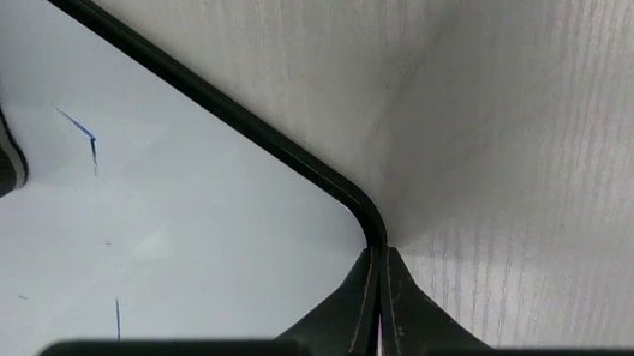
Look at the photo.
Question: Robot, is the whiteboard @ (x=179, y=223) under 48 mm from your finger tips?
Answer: no

